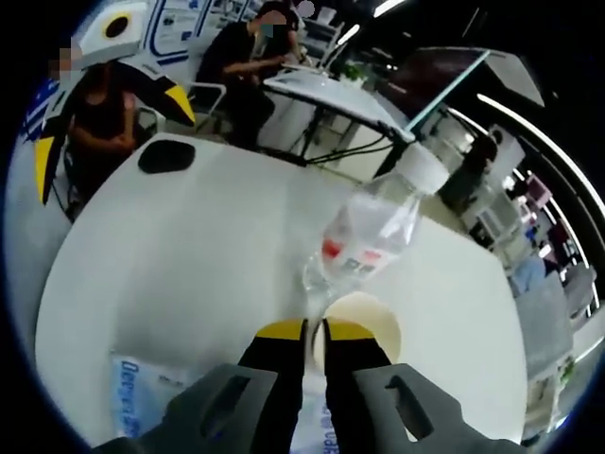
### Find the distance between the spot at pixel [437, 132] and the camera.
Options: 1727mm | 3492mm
3492mm

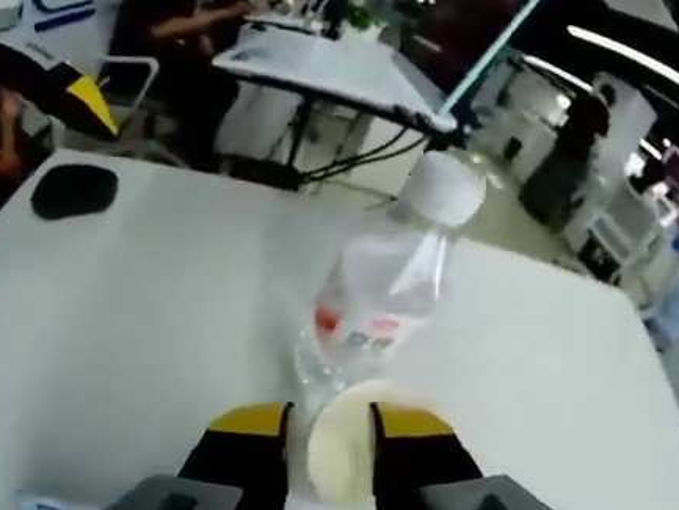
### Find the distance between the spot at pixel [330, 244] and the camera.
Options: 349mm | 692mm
349mm

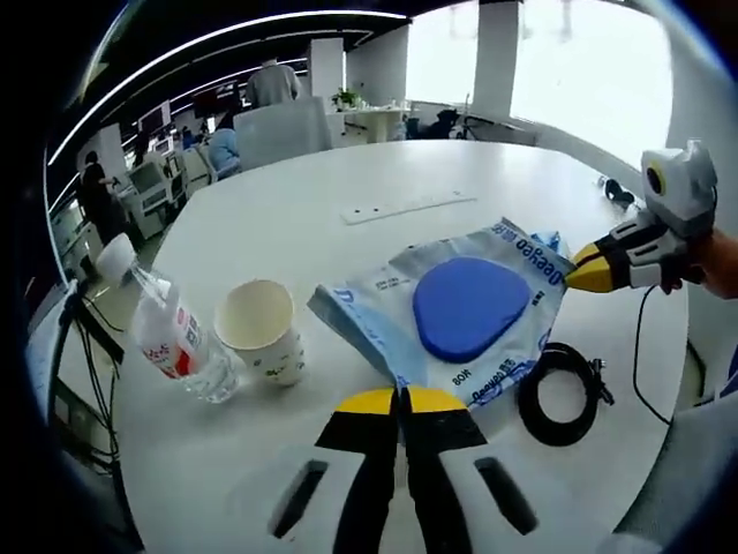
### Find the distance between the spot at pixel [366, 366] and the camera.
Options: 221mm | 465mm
221mm

